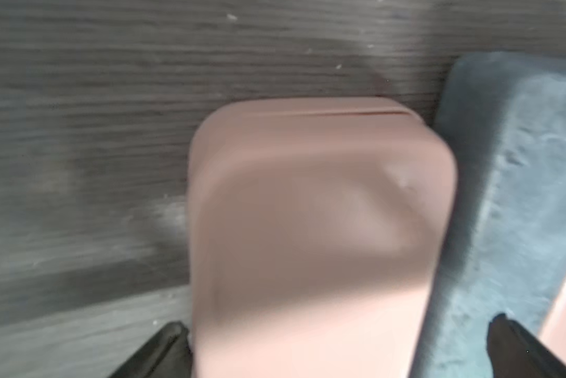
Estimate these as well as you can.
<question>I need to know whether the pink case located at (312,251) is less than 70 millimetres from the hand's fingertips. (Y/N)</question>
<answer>Y</answer>
